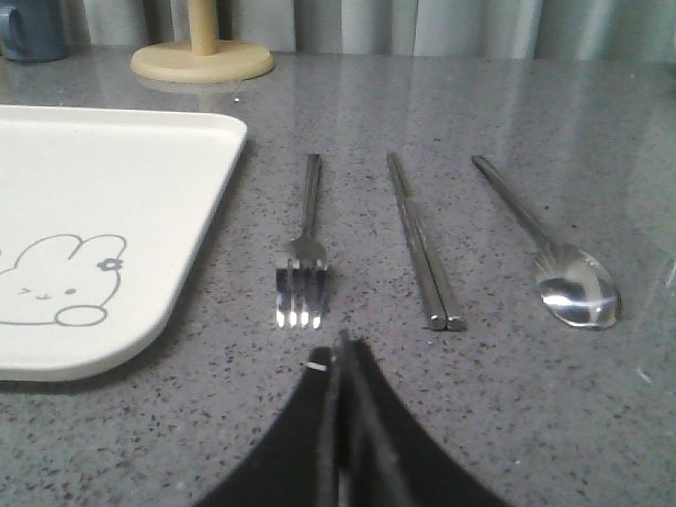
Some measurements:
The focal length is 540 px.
Can you tell how far the point at column 284, row 484 is from the camera?
A. 12.6 centimetres
B. 6.8 centimetres
B.
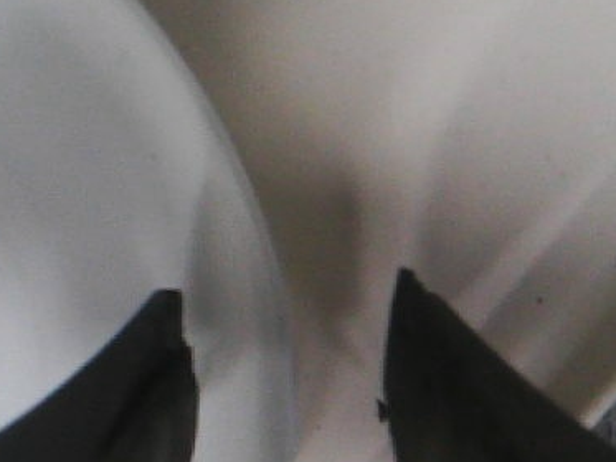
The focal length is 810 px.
Can you tell how far the point at column 118, row 187 is from the camera?
A. 12.4 centimetres
B. 19.5 centimetres
A.
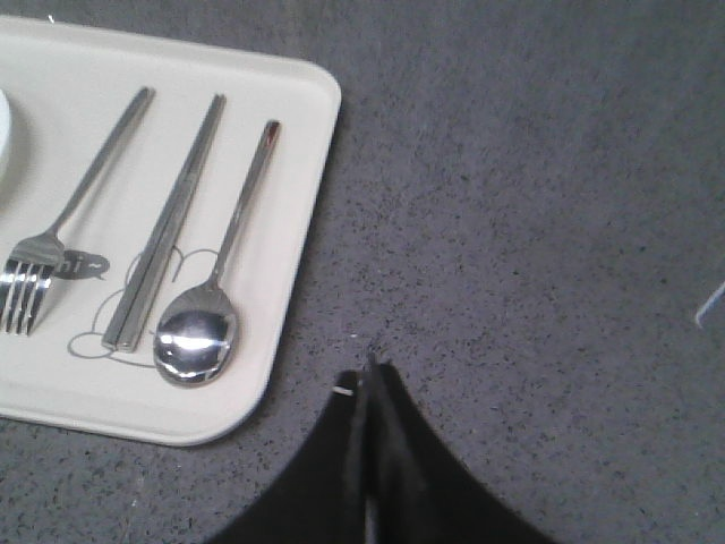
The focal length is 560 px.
Can you tell how far the point at column 521, row 504 is from the camera?
A. 23.4 centimetres
B. 8.6 centimetres
C. 5.3 centimetres
D. 14.2 centimetres
A.
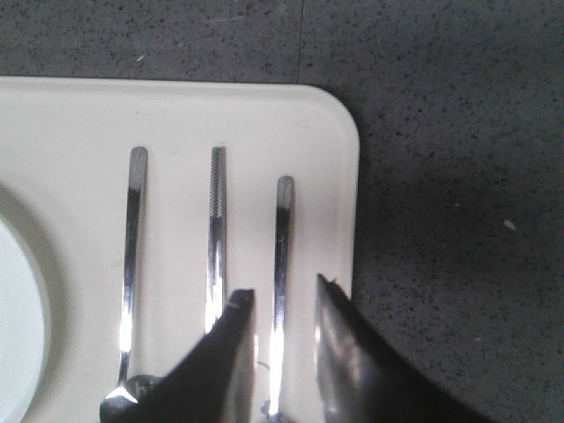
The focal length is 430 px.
Can you tell how far the point at column 31, row 145 is from the camera?
A. 55.0 centimetres
B. 38.1 centimetres
C. 26.4 centimetres
C.
